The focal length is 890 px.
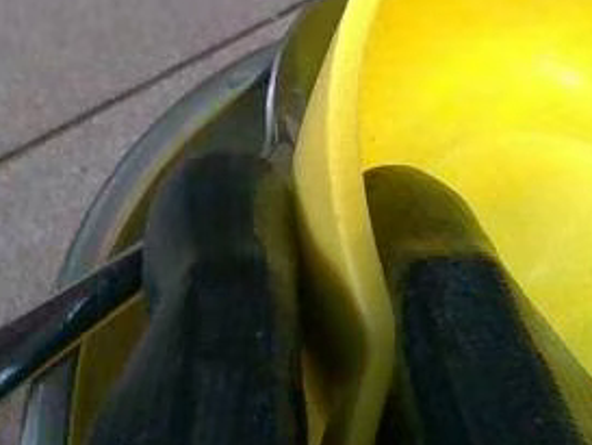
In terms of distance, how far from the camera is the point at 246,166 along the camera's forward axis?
8.1 cm

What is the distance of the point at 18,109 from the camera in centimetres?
16.2

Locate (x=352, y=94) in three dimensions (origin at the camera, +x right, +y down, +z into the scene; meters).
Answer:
(0.005, -0.012, 0.079)

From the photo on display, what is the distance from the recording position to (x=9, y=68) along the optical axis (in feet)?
0.546

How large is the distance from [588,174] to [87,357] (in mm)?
86

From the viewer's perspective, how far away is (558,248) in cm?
14.2

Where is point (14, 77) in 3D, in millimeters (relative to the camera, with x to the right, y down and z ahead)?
(-55, -28, 166)

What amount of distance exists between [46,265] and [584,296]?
88 millimetres

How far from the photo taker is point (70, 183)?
15.5cm

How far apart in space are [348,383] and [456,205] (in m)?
0.022

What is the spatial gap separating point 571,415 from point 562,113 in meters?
0.093

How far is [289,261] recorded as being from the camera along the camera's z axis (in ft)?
0.236

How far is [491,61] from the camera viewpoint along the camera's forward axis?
5.40 inches

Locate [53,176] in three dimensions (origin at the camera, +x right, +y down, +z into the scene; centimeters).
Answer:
(-4.4, -0.8, 15.6)

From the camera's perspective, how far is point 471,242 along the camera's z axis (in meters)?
0.075

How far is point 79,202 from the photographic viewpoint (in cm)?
15.3

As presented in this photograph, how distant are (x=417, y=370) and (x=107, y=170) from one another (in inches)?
4.13
